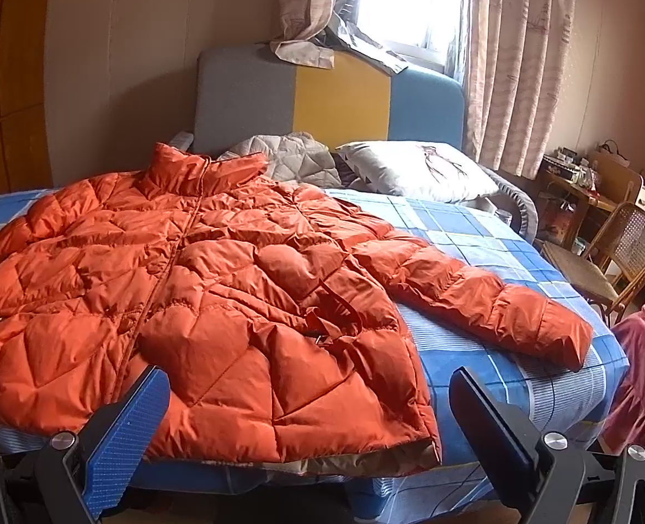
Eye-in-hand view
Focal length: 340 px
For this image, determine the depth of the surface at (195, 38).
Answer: approximately 4.2 feet
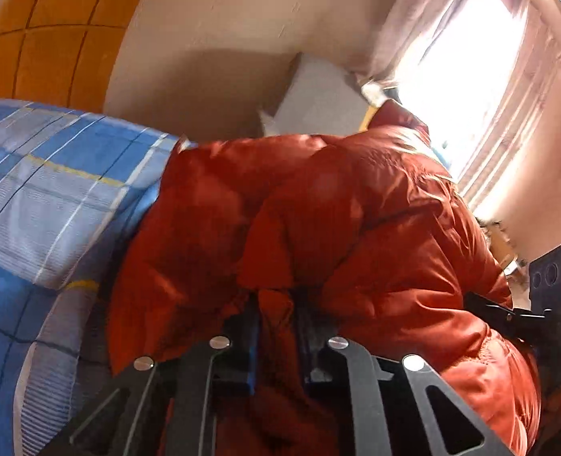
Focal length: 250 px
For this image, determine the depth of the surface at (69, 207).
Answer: approximately 0.6 feet
